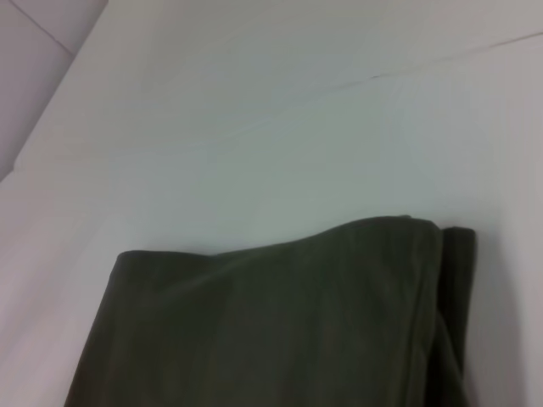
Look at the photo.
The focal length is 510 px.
Please report the distance between the lens and the shirt at column 280, row 331. Use a full sentence.
=> In this image, the depth of the shirt at column 280, row 331 is roughly 27.2 cm.
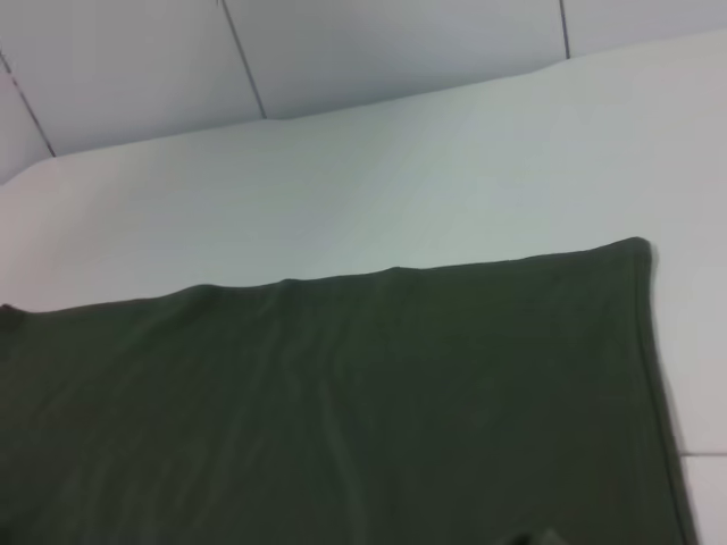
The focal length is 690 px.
Please report the distance between the lens and the spot at column 661, row 249. Use a full sentence.
=> In this image, the depth of the spot at column 661, row 249 is roughly 43.8 cm.
